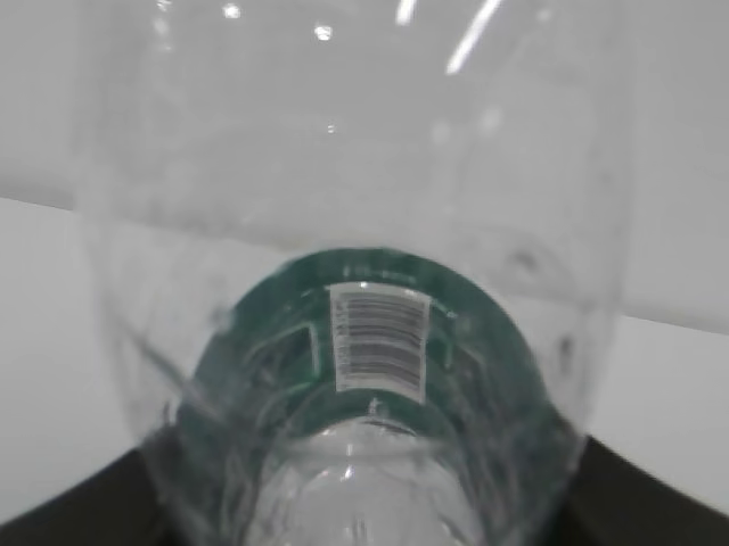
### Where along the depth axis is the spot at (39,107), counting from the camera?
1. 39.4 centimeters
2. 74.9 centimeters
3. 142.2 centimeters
1. 39.4 centimeters

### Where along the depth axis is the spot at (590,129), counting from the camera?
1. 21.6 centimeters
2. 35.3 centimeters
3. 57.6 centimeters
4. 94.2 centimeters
2. 35.3 centimeters

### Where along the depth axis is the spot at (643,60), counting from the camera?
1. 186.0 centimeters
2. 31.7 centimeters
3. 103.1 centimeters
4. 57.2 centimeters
2. 31.7 centimeters

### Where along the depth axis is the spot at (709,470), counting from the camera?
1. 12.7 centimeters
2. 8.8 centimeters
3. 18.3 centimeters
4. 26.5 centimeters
4. 26.5 centimeters

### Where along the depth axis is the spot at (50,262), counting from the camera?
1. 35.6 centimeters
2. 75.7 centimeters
1. 35.6 centimeters

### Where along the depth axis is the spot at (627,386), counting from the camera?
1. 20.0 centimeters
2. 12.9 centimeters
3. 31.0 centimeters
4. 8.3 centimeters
3. 31.0 centimeters

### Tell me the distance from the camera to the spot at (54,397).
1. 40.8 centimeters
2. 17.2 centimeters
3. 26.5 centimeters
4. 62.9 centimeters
3. 26.5 centimeters

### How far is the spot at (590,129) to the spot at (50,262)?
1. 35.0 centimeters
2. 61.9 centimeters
1. 35.0 centimeters

